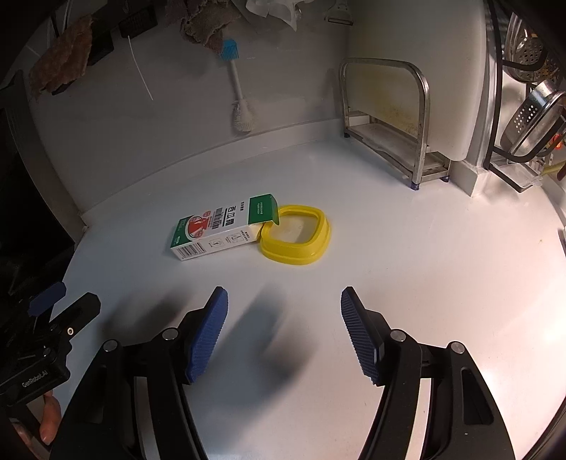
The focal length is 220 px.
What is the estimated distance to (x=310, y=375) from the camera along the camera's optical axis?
0.448 feet

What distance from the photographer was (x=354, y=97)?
31.6 cm

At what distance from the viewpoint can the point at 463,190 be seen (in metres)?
0.235

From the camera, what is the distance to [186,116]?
1.056 feet

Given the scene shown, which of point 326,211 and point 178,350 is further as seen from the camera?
point 326,211

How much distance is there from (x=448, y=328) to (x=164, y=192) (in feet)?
1.595

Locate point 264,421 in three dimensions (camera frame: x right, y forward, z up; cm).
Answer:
(-1.4, 11.6, -13.0)

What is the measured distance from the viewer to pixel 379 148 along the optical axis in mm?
303

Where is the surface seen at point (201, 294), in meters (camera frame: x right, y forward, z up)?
(-0.083, 0.204, -0.053)

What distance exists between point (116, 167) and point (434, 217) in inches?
22.06

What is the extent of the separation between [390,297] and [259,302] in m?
0.115

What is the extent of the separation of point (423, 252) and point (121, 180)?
539 mm

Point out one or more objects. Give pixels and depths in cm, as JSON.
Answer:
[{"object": "yellow lid", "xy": [295, 235], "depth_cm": 23.5}]

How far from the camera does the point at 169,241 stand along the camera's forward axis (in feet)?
0.895

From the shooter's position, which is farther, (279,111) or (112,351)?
(279,111)

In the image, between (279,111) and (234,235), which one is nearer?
(234,235)

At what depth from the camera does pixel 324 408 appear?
117 millimetres

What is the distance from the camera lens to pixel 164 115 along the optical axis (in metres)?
0.306
